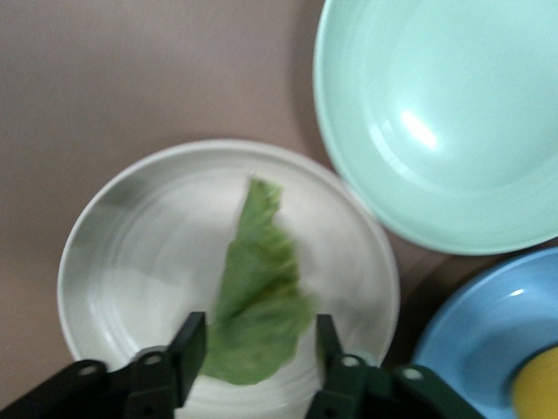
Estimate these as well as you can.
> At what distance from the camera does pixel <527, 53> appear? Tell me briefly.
Looking through the camera, pixel <527, 53> is about 7.1 in away.
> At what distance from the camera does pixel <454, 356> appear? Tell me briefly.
Looking through the camera, pixel <454, 356> is about 8.9 in away.
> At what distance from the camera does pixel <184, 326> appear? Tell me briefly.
Looking through the camera, pixel <184, 326> is about 5.7 in away.
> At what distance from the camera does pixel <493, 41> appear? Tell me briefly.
Looking through the camera, pixel <493, 41> is about 7.1 in away.
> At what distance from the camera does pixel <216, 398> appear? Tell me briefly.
Looking through the camera, pixel <216, 398> is about 9.0 in away.
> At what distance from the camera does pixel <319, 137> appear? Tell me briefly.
Looking through the camera, pixel <319, 137> is about 7.7 in away.
